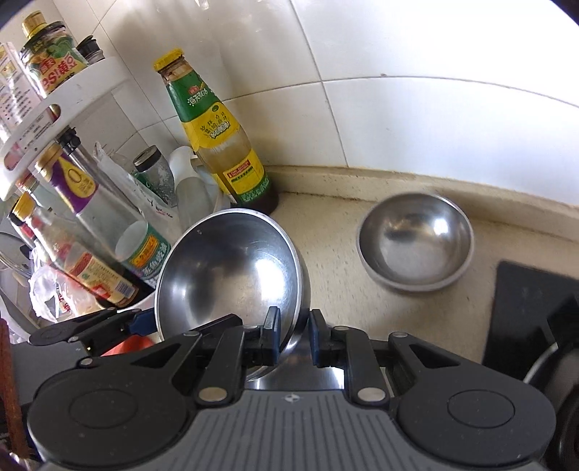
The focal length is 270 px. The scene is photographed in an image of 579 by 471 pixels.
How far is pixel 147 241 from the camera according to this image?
0.900ft

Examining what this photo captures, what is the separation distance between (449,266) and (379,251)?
0.07 m

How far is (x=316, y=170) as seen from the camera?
359 millimetres

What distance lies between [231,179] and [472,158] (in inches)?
11.57

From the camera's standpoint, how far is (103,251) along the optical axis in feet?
0.92

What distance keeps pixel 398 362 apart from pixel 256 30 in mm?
316

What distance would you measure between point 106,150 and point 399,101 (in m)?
0.55

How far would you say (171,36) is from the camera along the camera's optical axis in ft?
0.81

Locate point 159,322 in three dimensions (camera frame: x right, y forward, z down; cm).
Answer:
(-9.0, 16.0, 4.8)

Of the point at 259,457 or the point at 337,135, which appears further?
the point at 337,135

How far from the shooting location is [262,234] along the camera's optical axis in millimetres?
170

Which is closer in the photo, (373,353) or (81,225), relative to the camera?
(373,353)

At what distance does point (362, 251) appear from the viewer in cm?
24.8

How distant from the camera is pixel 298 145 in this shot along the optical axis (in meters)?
0.35

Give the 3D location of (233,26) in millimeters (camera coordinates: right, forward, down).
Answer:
(-67, 218, -252)

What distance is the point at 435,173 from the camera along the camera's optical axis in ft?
0.90

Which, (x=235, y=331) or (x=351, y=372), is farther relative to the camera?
(x=235, y=331)

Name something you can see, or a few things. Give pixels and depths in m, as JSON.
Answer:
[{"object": "speckled counter", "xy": [333, 254], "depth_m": 0.319}]
